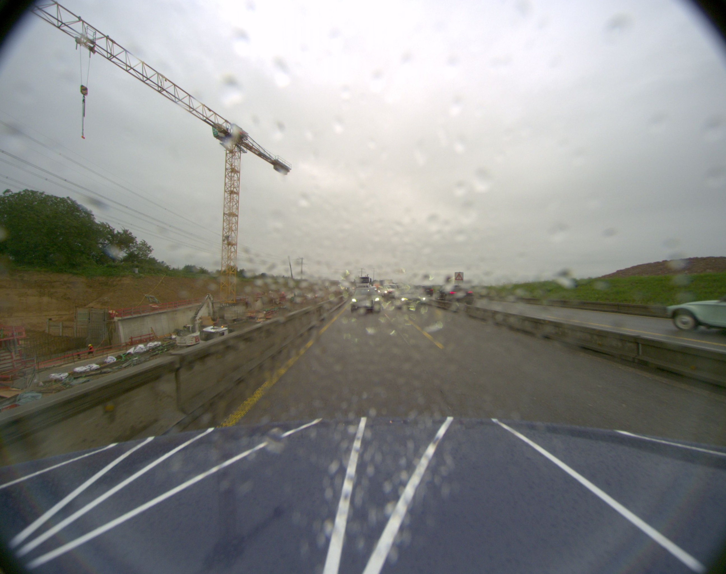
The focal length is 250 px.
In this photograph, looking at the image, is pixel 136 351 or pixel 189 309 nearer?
pixel 136 351

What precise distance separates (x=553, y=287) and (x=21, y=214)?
80168 mm

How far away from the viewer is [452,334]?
8424 millimetres

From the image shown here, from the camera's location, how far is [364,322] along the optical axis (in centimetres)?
1183

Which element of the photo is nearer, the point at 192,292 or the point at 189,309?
the point at 189,309

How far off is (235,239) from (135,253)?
41.3 m

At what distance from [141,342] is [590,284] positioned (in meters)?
55.8

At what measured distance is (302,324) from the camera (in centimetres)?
852

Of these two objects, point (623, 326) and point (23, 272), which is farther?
point (23, 272)

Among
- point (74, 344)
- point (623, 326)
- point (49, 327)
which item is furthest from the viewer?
point (49, 327)

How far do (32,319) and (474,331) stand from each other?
59137 mm

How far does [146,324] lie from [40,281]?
21.4m

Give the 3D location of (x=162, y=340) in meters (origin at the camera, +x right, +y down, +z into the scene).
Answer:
(-29.64, 7.41, 37.38)

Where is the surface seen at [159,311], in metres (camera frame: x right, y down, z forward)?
(-33.38, 3.51, 41.51)

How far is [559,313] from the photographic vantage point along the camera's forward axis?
13.6 m

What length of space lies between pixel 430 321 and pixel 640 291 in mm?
18359

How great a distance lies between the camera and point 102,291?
151 ft

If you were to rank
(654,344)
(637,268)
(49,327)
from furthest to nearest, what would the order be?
(49,327) > (637,268) > (654,344)

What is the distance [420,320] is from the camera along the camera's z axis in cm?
1209

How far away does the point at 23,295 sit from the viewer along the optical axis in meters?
39.3

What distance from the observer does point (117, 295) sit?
41.4 m

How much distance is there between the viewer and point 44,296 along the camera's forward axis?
40.7m

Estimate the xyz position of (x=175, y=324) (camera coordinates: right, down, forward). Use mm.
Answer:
(-33334, 6062, 44950)
